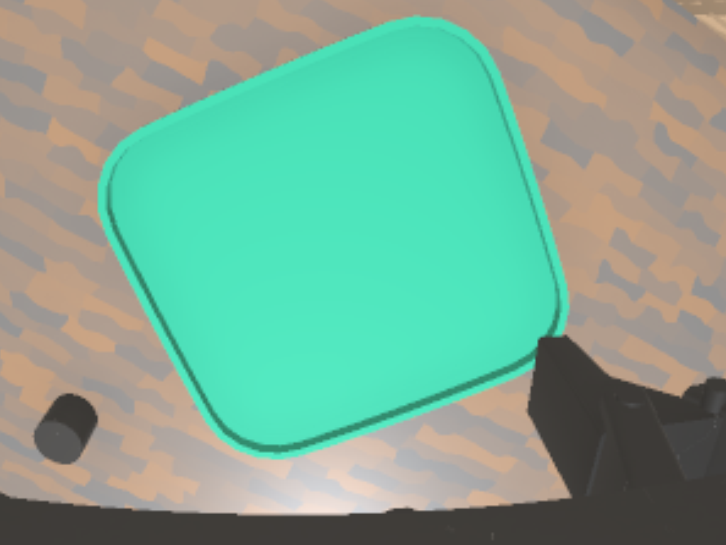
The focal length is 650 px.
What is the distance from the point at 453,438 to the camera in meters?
0.443

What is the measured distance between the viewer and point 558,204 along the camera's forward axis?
39.0cm

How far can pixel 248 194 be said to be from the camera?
37.1cm

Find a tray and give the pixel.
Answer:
(341, 240)

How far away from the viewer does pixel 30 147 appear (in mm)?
354

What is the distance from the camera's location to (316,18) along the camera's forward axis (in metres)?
0.342

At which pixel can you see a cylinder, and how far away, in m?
(67,428), 0.381 m

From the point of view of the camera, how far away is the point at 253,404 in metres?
0.419

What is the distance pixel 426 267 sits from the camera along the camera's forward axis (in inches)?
15.52
